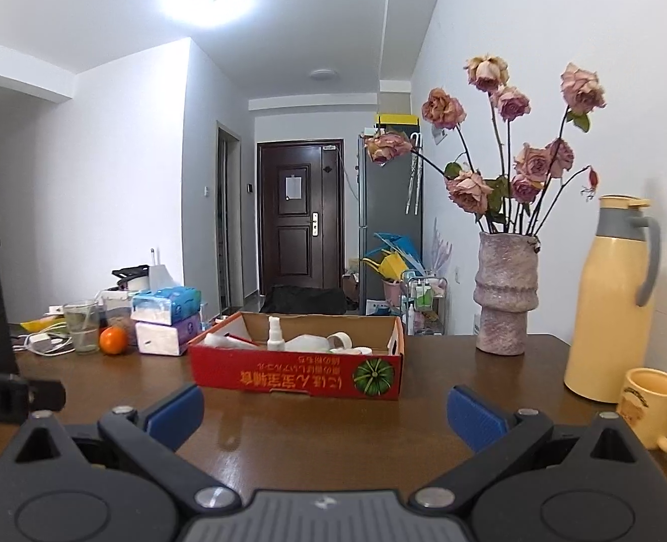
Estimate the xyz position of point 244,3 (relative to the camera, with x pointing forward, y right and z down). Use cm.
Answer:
(230.7, -67.1, -209.3)

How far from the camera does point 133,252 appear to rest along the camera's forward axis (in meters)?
2.940

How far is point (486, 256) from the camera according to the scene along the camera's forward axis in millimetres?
696

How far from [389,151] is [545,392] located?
469 millimetres

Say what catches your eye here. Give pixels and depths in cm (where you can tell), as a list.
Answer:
- yellow mug [656,407]
- yellow thermos [610,299]: 44.0 cm

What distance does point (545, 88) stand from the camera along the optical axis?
2.904 ft

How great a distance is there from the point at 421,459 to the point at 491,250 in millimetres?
450

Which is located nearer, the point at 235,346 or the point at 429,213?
the point at 235,346

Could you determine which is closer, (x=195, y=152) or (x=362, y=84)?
(x=195, y=152)

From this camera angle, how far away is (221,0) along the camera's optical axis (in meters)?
2.220

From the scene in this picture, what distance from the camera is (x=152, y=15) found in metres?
2.216

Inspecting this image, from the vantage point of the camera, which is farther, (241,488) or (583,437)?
(241,488)

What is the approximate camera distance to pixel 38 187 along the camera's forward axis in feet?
9.605

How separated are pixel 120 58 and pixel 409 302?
339.6 centimetres

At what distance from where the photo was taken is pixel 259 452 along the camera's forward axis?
38.7 cm

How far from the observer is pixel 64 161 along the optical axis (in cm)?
287.6

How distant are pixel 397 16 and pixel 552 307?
251.2cm

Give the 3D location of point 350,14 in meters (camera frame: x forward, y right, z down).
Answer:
(2.582, 0.145, -2.136)
